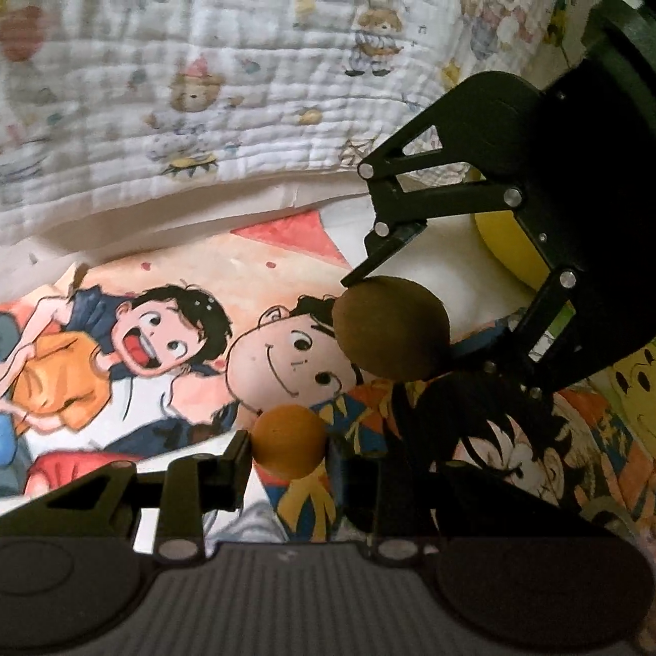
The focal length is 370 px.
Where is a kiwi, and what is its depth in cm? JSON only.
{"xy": [391, 328], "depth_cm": 17.5}
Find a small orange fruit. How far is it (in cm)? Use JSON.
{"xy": [288, 443], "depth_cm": 15.0}
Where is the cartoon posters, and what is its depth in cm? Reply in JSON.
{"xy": [82, 364], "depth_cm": 21.2}
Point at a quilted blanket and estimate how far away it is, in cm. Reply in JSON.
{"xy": [183, 101], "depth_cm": 16.4}
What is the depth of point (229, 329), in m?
0.245
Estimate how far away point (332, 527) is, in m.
0.175
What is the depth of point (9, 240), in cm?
14.0
